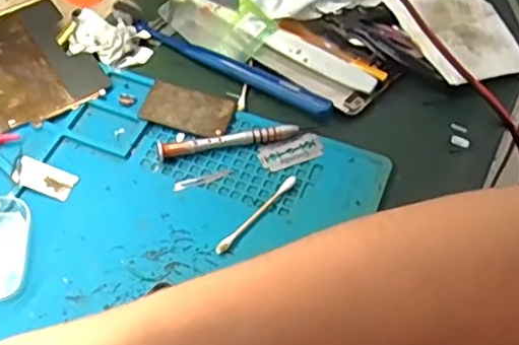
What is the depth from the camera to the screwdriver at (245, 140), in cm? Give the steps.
Edge pixels: (158, 153), (314, 128)
True span parallel to the image plane ≈ 10.4 cm
Span in pixels = sqrt((314 - 158)^2 + (153 - 128)^2) = 158 px
Focal length ≈ 600 px
Distance from the camera = focal length * true span / span in pixels = 600 * 10.4 / 158 = 39.5 cm
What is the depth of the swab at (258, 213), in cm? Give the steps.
Edge pixels: (216, 253), (295, 176)
True span parallel to the image plane ≈ 6.7 cm
Span in pixels = sqrt((295 - 216)^2 + (253 - 176)^2) = 110 px
Distance from the camera = focal length * true span / span in pixels = 600 * 6.7 / 110 = 36.5 cm
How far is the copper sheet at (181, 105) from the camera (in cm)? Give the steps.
Edge pixels: (145, 98), (231, 121)
True span parallel to the image plane ≈ 6.1 cm
Span in pixels = sqrt((231 - 145)^2 + (121 - 98)^2) = 89 px
Distance from the camera = focal length * true span / span in pixels = 600 * 6.1 / 89 = 41.1 cm
